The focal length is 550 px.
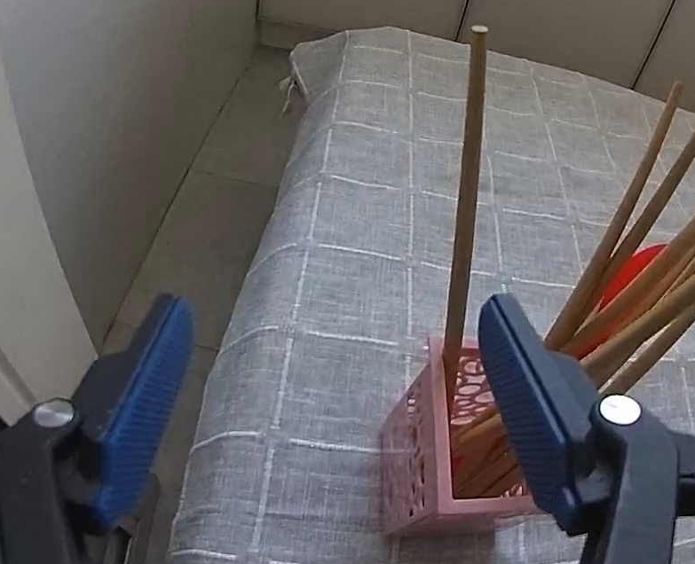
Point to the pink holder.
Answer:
[453, 473]

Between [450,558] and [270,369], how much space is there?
14.4 centimetres

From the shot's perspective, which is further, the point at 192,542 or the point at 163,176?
the point at 163,176

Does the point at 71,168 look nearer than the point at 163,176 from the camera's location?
Yes

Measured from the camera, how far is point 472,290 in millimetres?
365

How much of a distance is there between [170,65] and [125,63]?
0.125m

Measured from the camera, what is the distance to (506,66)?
54.6 centimetres

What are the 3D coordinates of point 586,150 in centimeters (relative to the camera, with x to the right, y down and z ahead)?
(23.5, -12.0, 48.7)

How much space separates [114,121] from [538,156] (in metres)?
0.414

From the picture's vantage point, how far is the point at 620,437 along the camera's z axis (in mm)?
72

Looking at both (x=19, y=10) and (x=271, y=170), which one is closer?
(x=19, y=10)

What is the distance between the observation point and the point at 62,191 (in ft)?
1.415

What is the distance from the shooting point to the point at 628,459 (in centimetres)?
6.8

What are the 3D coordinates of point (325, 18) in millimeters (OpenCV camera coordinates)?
(-40, -477, 910)

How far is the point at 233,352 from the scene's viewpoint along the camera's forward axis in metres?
0.325

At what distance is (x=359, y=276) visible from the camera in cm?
35.2

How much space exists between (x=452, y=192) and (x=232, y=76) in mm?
614

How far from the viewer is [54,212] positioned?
16.73 inches
